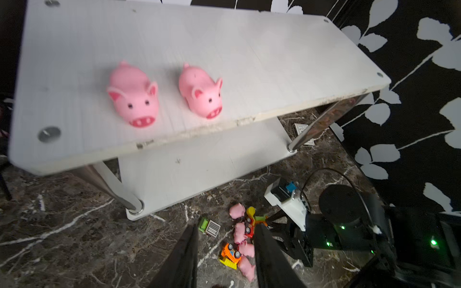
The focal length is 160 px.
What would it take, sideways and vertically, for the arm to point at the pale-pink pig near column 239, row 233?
Right 3.2 centimeters, then down 29.1 centimeters.
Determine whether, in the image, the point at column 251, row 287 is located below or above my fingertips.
Below.
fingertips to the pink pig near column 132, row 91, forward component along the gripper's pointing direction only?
5.3 centimeters.
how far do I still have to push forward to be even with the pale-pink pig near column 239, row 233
20.1 centimeters.
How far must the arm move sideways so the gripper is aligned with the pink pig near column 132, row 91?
Left 6.6 centimeters.
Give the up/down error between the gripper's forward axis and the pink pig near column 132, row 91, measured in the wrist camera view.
Up 6.5 centimeters.
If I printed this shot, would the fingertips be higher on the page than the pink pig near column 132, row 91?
No.
